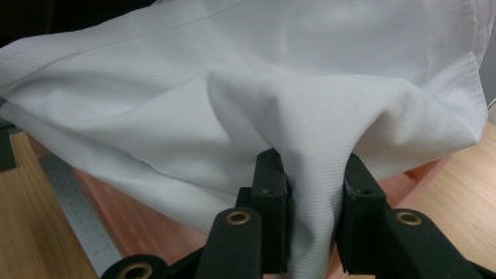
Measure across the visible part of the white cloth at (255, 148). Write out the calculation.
Actual size ≈ 18.7 cm
Opposite edges: (49, 148), (460, 148)
Size in pixels = 460 - 49 = 411 px
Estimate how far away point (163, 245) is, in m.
0.218
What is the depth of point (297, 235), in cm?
8.2
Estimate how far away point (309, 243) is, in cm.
7.8
